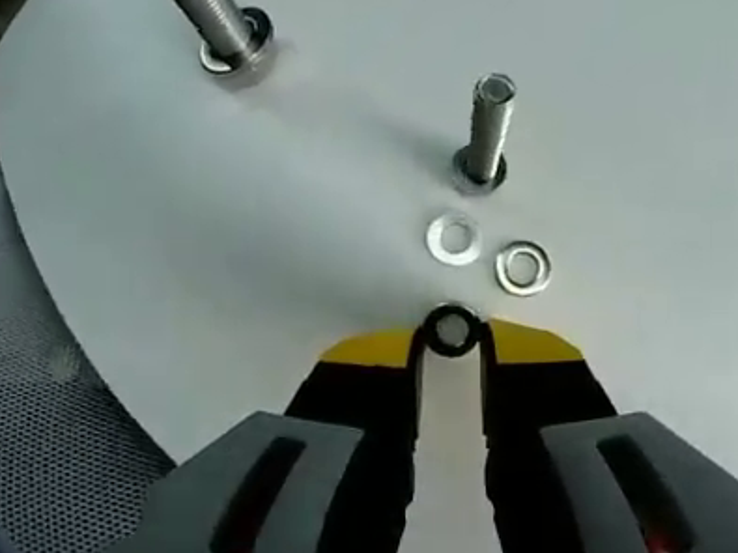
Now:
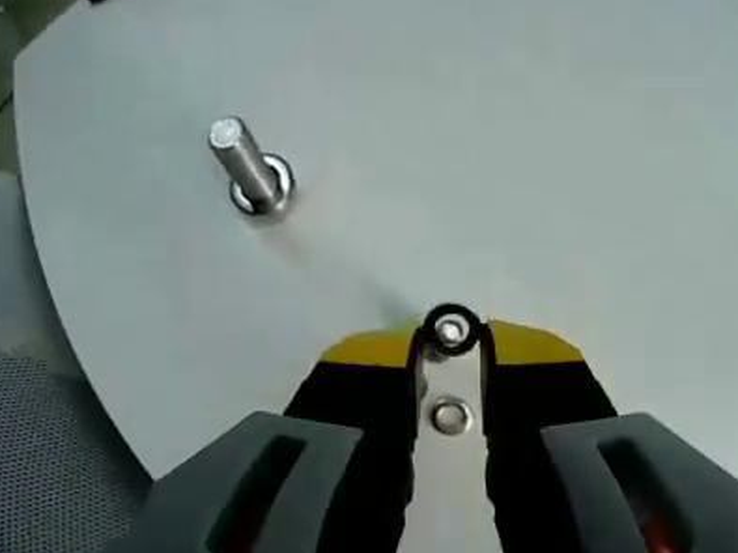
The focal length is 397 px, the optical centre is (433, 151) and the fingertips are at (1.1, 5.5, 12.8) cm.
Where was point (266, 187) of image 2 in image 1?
[238, 38]
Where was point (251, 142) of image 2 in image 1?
out of view
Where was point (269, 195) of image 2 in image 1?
[243, 46]
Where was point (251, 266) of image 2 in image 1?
[230, 130]
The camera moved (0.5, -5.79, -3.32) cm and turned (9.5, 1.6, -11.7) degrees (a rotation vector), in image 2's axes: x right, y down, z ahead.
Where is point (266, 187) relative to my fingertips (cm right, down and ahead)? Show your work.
Same point in image 1: (238, 38)
Lens distortion: too large to triangulate
Estimated depth ≈ 18.3 cm
Right of the camera ≈ -8.3 cm
Down from the camera ≈ 1.8 cm
From the fingertips = (right, down, depth) − fingertips = (-8.3, 1.8, 18.3) − (1.1, 5.5, 12.8) = (-9.4, -3.7, 5.5) cm
If I closed now, would that point be between the fingertips? no
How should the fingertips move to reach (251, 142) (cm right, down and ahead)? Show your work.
Same point in image 1: out of view, so can't triangulate
Estimated depth ≈ 16.0 cm
Right of the camera ≈ -8.0 cm
Down from the camera ≈ -0.4 cm
From the fingertips = (right, down, depth) − fingertips = (-8.0, -0.4, 16.0) − (1.1, 5.5, 12.8) = (-9.1, -5.9, 3.2) cm
If I closed now, would that point be between the fingertips? no
